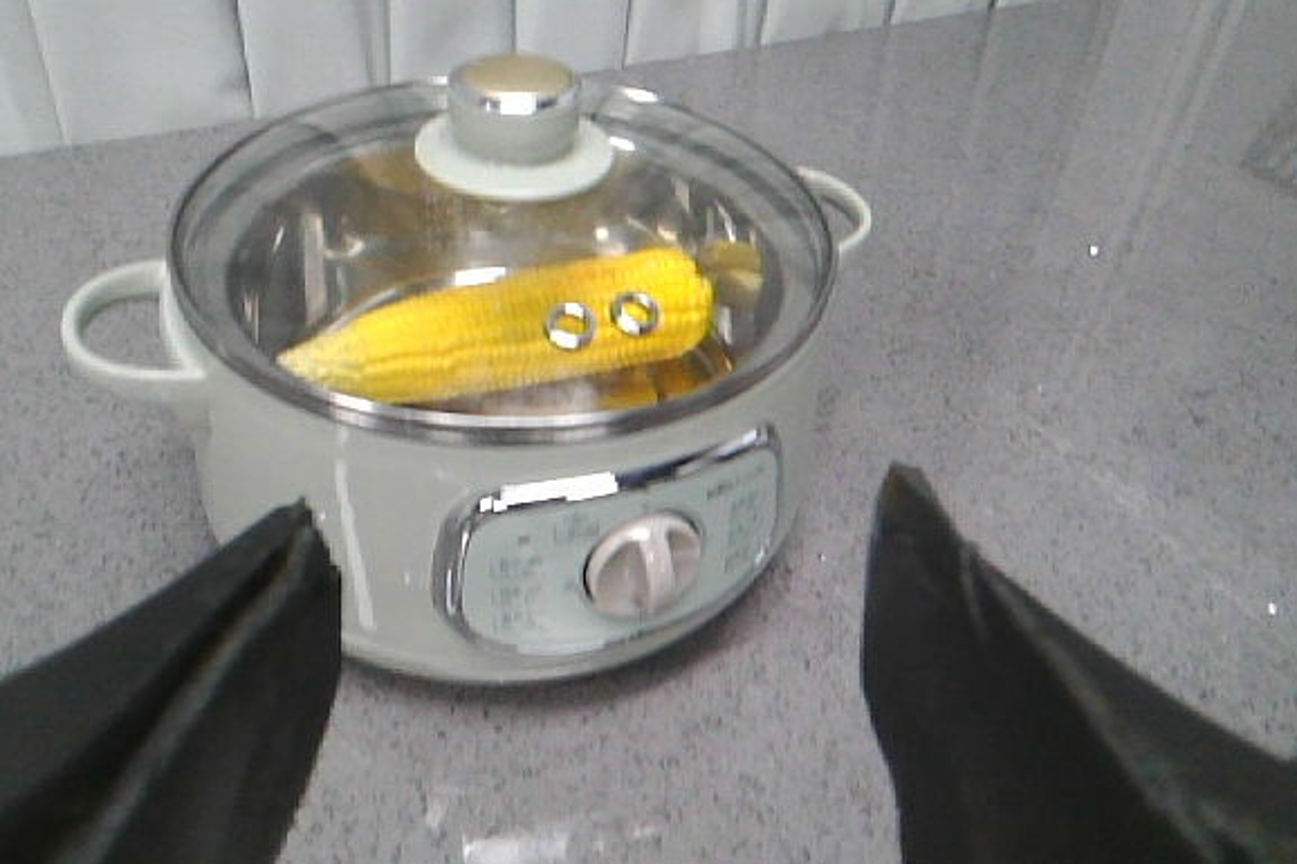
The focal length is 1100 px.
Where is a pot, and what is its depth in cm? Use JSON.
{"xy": [499, 393], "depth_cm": 42.9}
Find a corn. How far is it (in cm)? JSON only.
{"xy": [506, 331], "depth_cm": 43.1}
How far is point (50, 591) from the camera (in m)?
0.425
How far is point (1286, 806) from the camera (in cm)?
6.8
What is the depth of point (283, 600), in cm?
9.6
